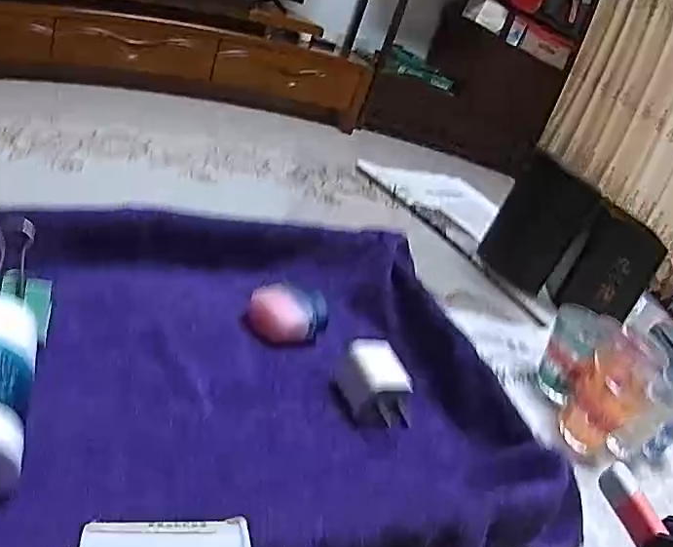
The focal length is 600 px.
The spot at pixel (604, 162) appears at a camera distance of 252.7 cm.
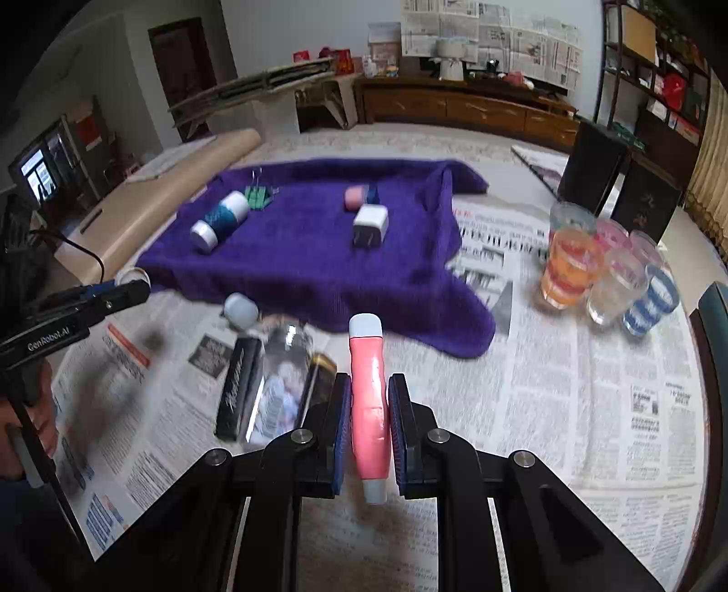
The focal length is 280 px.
The spot at pixel (517, 109) appears at a camera distance of 128.7 cm.
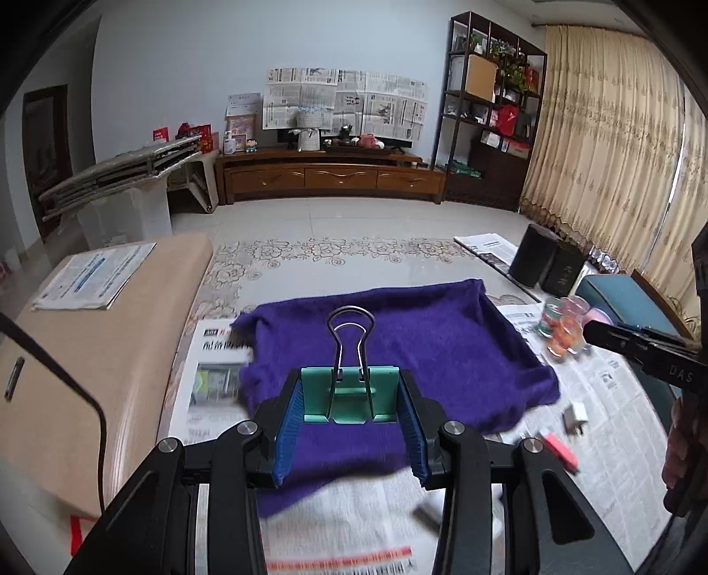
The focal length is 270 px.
The spot at pixel (488, 383) appears at a camera distance of 29.0 cm.
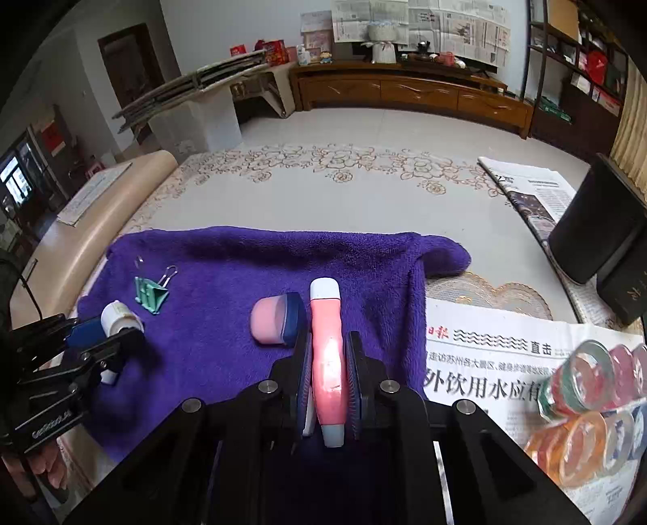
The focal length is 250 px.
The spot at pixel (487, 202) appears at a camera distance of 23.2 cm.
